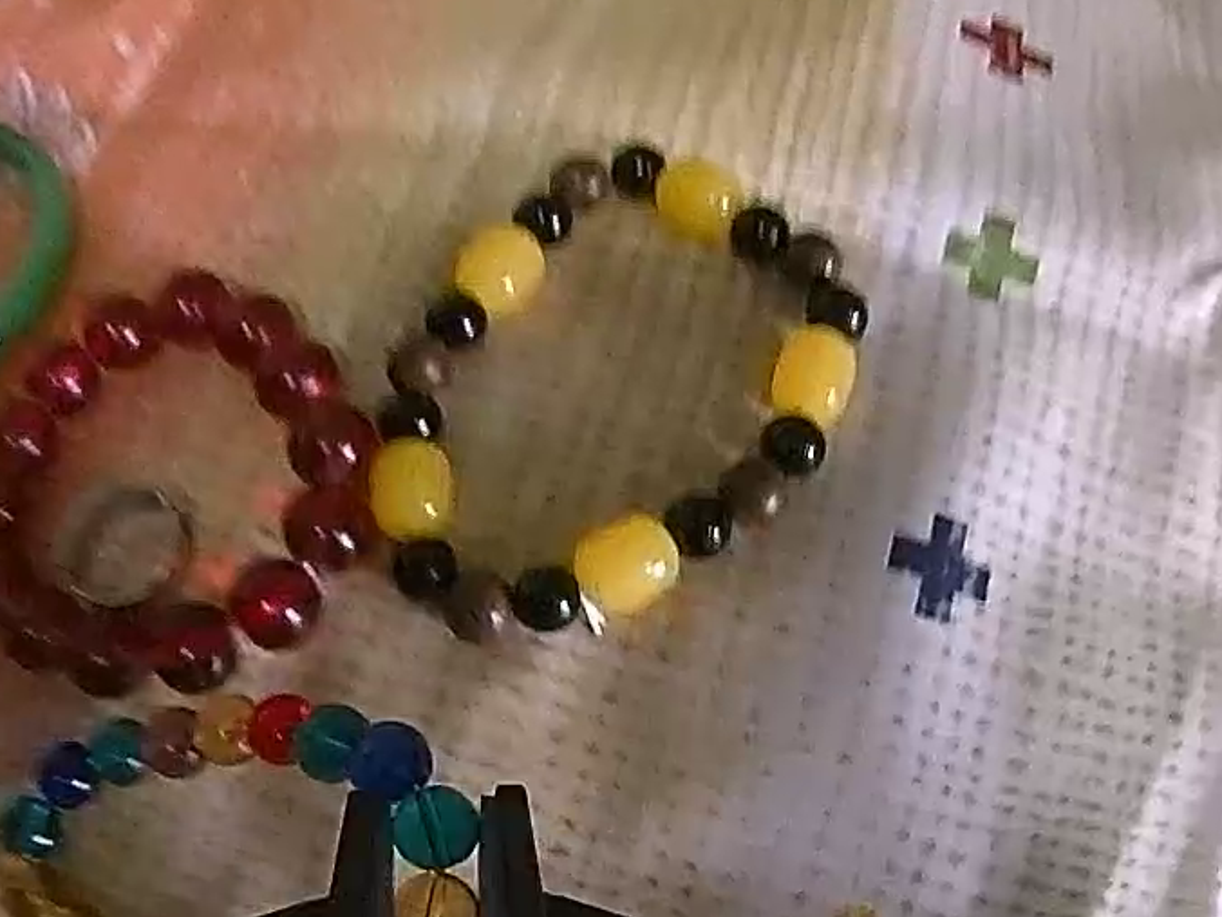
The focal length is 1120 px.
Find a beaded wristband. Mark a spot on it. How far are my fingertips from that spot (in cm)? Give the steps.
Where the fingertips would meet: pixel (461, 875), depth: about 12.9 cm
Beaded wristband: pixel (620, 563), depth: about 14.9 cm
Ahead = object depth - fingertip depth = 14.9 - 12.9 = 2.0 cm
Right of the fingertips: about 2.2 cm
Down from the fingertips: about -3.7 cm
Total distance = sqrt(ahead^2 + right^2 + down^2) = sqrt(2.0^2 + 2.2^2 + (-3.7)^2) = 4.7 cm
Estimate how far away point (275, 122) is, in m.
0.196
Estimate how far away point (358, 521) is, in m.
0.160
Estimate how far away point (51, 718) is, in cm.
15.6
